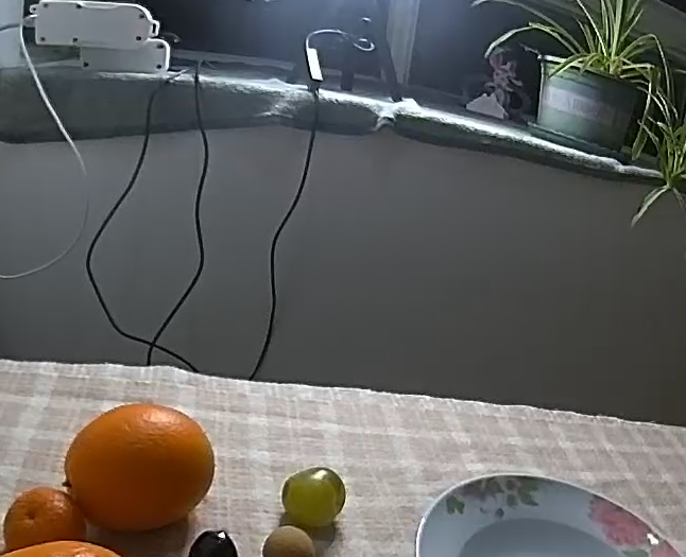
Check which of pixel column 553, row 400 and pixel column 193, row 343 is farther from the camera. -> pixel column 553, row 400
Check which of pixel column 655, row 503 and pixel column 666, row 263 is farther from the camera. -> pixel column 666, row 263
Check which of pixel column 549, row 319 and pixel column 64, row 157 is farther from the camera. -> pixel column 549, row 319
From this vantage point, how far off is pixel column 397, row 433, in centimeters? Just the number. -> 44.6
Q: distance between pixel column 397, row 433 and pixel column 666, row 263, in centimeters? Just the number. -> 60.5
